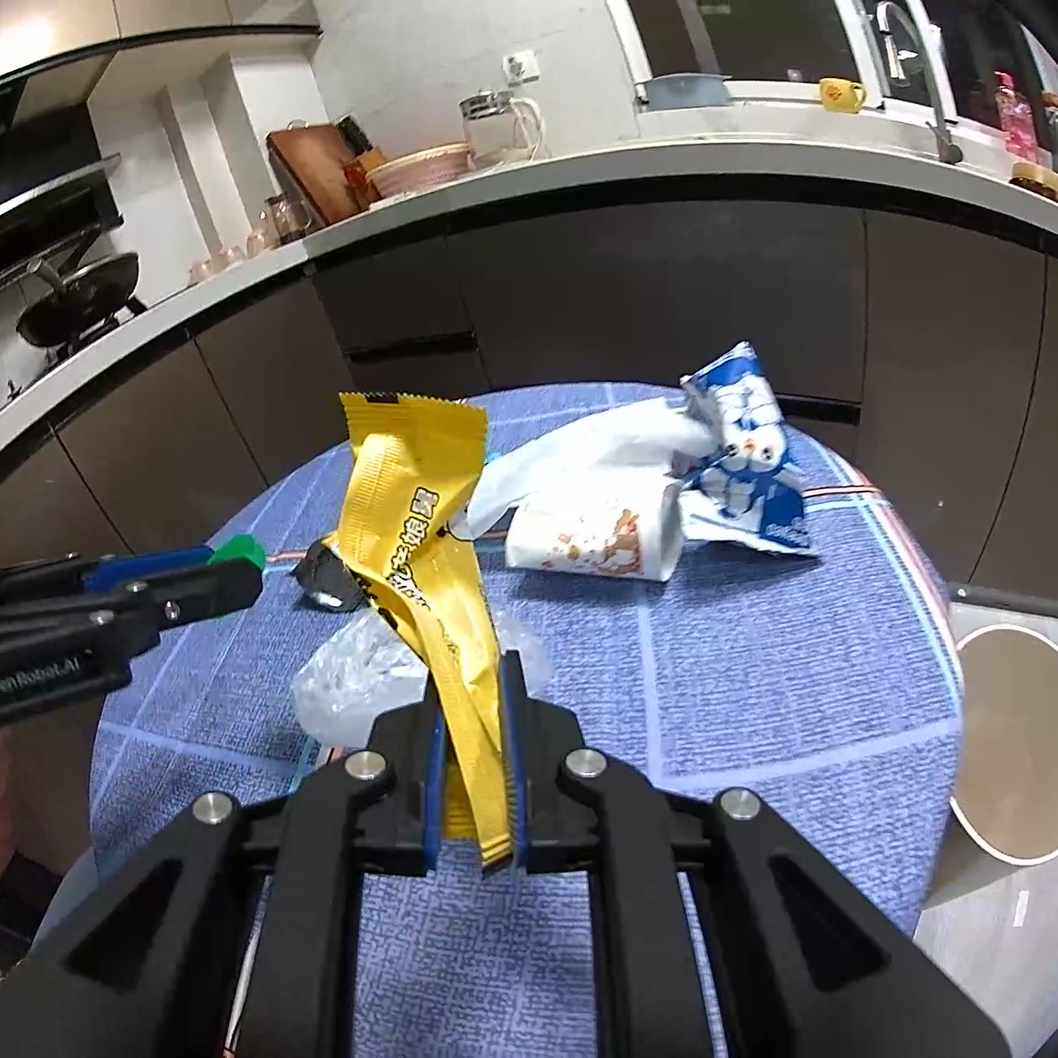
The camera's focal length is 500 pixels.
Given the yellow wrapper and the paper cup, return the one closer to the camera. the yellow wrapper
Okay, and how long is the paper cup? roughly 8.8 cm
